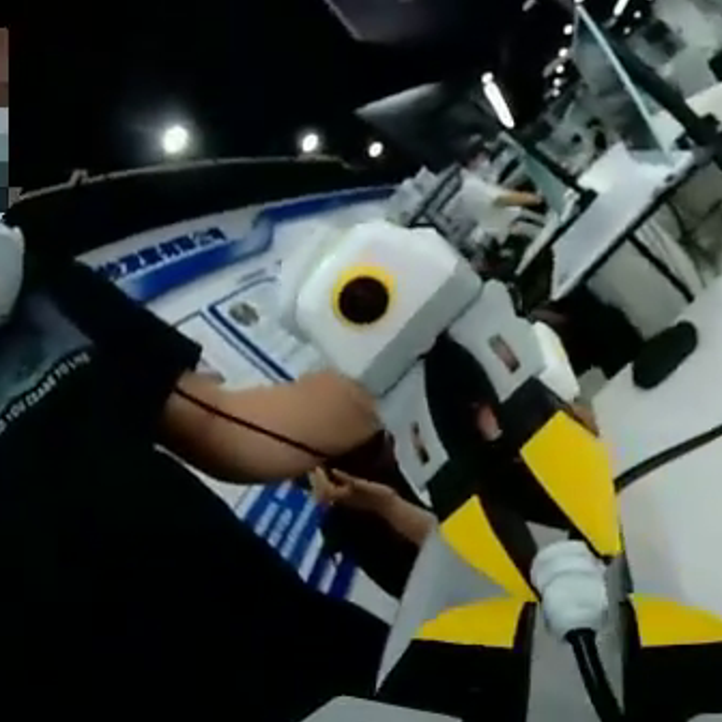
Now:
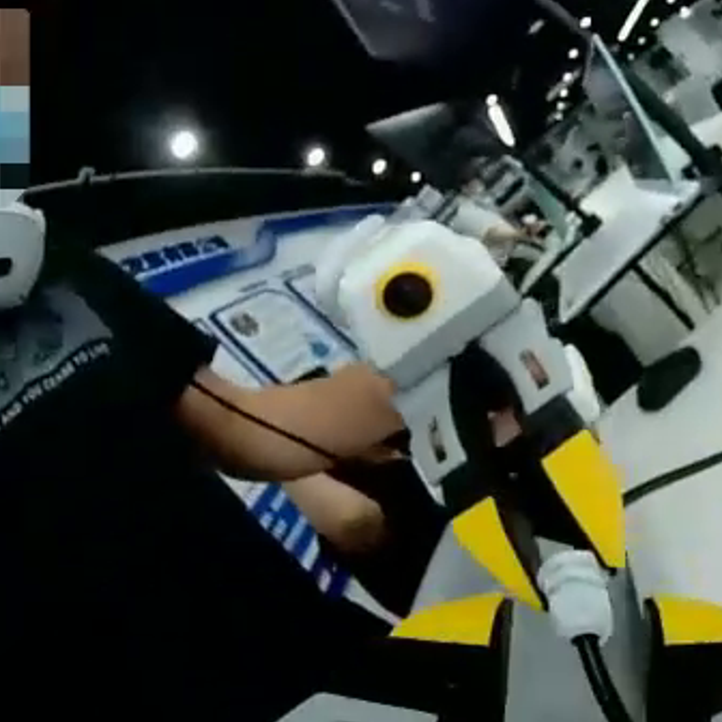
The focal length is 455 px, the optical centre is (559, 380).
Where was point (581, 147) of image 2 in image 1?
[580, 122]
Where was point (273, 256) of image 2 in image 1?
[271, 244]
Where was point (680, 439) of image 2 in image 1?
[677, 415]
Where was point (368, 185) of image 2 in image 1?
[365, 169]
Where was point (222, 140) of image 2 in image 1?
[214, 132]
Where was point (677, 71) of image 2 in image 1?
[674, 45]
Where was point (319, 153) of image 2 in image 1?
[312, 139]
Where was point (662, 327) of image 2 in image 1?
[662, 300]
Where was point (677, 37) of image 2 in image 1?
[674, 10]
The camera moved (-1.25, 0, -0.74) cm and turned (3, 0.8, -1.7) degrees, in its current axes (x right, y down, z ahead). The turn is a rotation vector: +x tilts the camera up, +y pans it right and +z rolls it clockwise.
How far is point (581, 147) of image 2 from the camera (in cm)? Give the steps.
Same point in image 1: (580, 122)
Lens distortion: too large to triangulate
Depth by eye ≈ 473.4 cm
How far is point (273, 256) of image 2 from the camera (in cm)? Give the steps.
Same point in image 1: (271, 244)
Lens distortion: too large to triangulate
Depth by eye ≈ 207.4 cm
